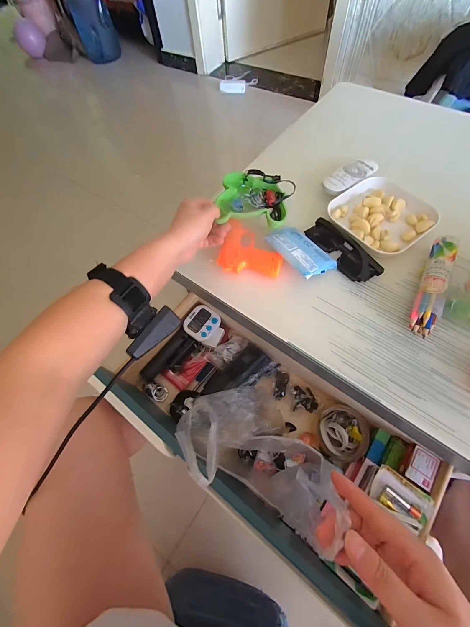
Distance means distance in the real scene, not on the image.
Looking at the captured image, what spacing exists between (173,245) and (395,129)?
661mm

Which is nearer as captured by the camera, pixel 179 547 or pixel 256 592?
pixel 256 592

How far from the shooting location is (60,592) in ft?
0.997

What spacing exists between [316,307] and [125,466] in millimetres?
369

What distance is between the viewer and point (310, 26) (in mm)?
1806

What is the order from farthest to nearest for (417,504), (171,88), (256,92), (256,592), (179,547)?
(171,88) > (256,92) > (179,547) > (256,592) > (417,504)

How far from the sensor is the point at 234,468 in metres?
0.465

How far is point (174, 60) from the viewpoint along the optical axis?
1.759m

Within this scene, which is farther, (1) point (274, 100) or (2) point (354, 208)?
(1) point (274, 100)

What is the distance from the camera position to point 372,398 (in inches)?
13.25

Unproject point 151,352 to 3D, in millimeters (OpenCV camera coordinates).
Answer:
(-177, 83, 562)

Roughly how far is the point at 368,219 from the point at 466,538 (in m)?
0.510

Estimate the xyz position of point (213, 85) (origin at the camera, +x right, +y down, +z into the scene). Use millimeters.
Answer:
(-139, -1503, 1746)

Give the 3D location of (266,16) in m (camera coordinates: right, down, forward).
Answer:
(0.210, -1.973, 1.763)

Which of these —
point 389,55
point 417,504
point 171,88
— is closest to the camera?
point 417,504

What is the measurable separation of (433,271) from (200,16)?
1964mm

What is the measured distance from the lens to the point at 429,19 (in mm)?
971

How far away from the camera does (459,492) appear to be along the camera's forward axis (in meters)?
0.455

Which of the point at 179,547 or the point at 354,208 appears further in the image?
the point at 179,547

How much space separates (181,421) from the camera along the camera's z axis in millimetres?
372

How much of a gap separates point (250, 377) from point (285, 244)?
10.52 inches

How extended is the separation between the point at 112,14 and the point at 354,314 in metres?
2.530

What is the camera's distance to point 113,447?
0.384m
